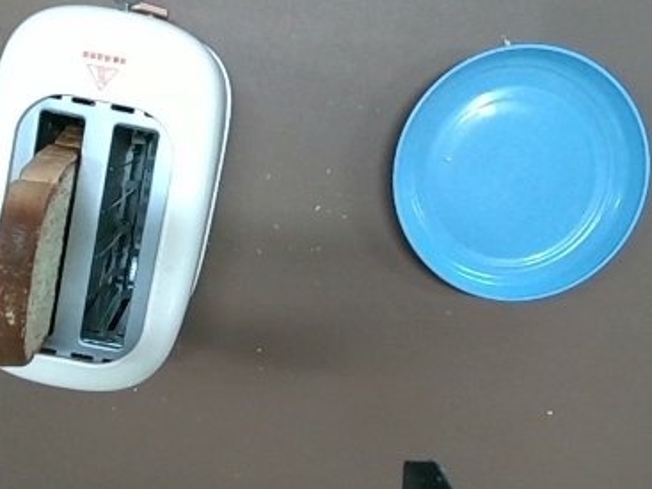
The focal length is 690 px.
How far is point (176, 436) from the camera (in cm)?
58.4
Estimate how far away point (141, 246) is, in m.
0.396
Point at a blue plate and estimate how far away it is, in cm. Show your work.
Location: (521, 164)
Endpoints: (428, 265), (614, 79)
Size in the image = √((614 - 428)² + (265 - 79)²) = 263 px
Real size ≈ 19.7 cm
Distance from the camera = focal length · real size / size in the image = 690 · 19.7 / 263 = 51.7 cm
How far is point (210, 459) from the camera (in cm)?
58.8
